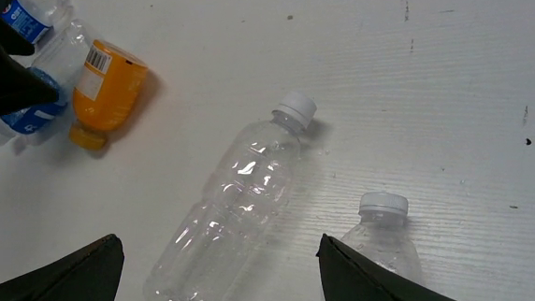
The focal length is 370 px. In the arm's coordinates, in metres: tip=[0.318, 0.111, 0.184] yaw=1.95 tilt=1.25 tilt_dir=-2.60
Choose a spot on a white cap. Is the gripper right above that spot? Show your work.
White cap: pixel (386, 202)
Spot straight below the gripper: (322, 285)
Error right in the picture ≈ 0.058 m
Error up in the picture ≈ 0.047 m
Picture right, in the arm's axes = (cos(yaw), sin(yaw)) = (cos(1.95), sin(1.95)) = (-0.370, 0.929)
Picture up, in the arm's axes = (-sin(yaw), cos(yaw)) = (-0.929, -0.370)
Move = error right × picture right + error up × picture up = 0.058 × (-0.370, 0.929) + 0.047 × (-0.929, -0.370) = (-0.065, 0.036) m
Target = tip + move = (0.318, 0.111) + (-0.065, 0.036) = (0.253, 0.147) m
Distance to move = √((-0.065)² + 0.036²) = 0.074 m
Lined up (within 0.02 m)? 0.074 ≥ 0.02, so no
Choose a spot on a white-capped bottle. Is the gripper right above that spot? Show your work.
White-capped bottle: pixel (203, 258)
Spot straight below the gripper: (322, 285)
Error right in the picture ≈ -0.082 m
Error up in the picture ≈ 0.020 m
Picture right, in the arm's axes = (cos(yaw), sin(yaw)) = (cos(1.95), sin(1.95)) = (-0.370, 0.929)
Picture up, in the arm's axes = (-sin(yaw), cos(yaw)) = (-0.929, -0.370)
Move = error right × picture right + error up × picture up = -0.082 × (-0.370, 0.929) + 0.020 × (-0.929, -0.370) = (0.012, -0.084) m
Target = tip + move = (0.318, 0.111) + (0.012, -0.084) = (0.330, 0.027) m
Distance to move = √(0.012² + (-0.084)²) = 0.085 m
Lined up (within 0.02 m)? 0.085 ≥ 0.02, so no
